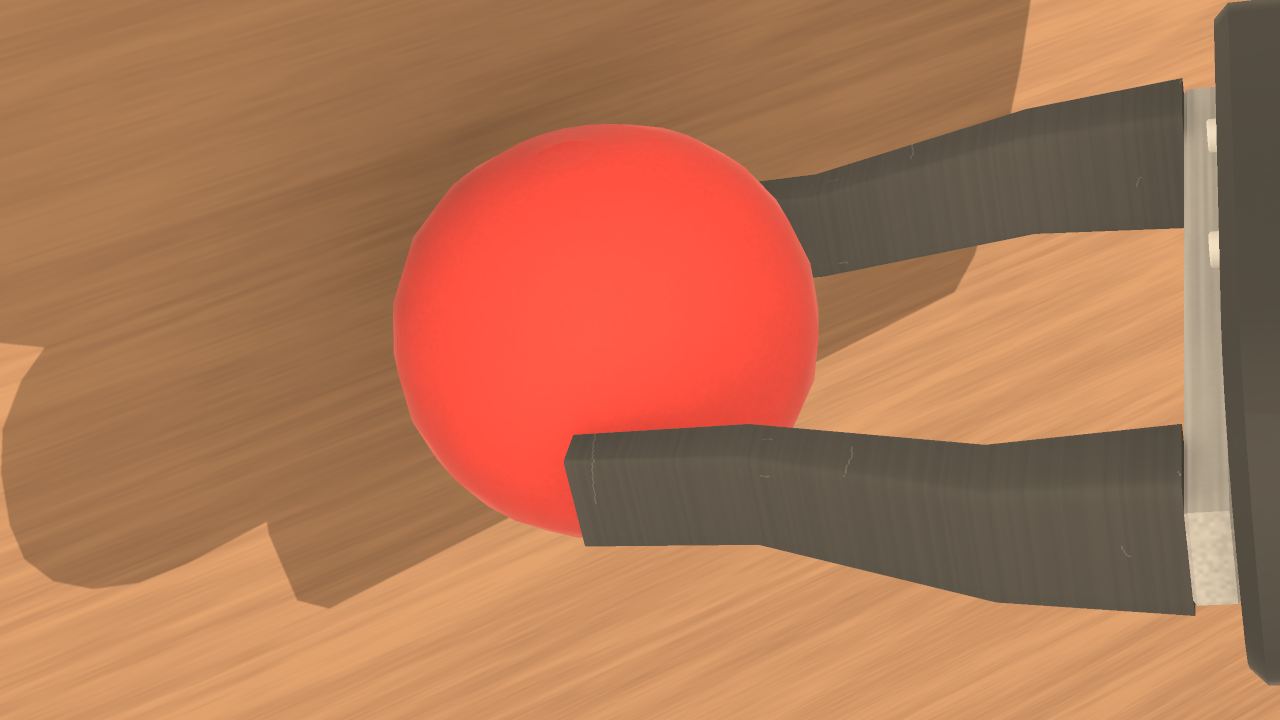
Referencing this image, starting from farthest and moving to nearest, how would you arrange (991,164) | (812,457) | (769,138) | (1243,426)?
(769,138) > (991,164) > (812,457) > (1243,426)

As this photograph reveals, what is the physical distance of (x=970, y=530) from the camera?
312mm

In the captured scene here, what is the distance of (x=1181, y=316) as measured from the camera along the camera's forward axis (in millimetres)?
542

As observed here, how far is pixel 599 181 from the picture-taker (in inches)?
13.79

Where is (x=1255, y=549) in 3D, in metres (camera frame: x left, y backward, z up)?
(-0.074, -0.292, -0.023)

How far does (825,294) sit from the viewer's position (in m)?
0.463

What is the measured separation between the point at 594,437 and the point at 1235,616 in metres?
0.330

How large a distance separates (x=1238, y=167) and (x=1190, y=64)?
0.173 meters

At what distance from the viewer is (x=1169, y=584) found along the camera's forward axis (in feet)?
1.007

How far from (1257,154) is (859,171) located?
0.079m

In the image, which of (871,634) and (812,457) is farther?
(871,634)

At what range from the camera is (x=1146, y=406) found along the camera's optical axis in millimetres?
551

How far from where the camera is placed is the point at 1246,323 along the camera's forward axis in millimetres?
298

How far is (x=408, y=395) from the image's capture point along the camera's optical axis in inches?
14.31

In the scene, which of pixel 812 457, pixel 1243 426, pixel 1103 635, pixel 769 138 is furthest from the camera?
pixel 1103 635

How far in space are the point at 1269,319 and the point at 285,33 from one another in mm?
149

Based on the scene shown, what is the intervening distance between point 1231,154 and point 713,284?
0.074 meters

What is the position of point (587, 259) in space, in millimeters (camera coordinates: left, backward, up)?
(7, -342, 14)

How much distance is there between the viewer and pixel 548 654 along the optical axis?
1.526ft

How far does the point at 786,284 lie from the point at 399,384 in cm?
8.2

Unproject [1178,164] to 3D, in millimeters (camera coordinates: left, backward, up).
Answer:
(-86, -388, 31)

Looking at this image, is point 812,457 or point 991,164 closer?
point 812,457
